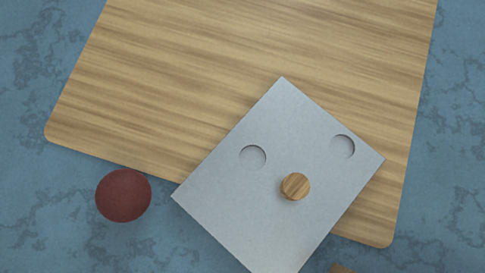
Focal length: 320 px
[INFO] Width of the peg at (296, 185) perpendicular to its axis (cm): 2.0
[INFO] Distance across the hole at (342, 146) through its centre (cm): 2.1
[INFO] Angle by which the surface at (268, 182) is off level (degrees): 0
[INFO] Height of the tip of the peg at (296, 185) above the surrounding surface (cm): 1.9
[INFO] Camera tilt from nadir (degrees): 14
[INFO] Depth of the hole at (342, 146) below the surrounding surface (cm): 0.4
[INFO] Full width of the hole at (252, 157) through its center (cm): 2.2
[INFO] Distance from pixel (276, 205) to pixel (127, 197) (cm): 10.9
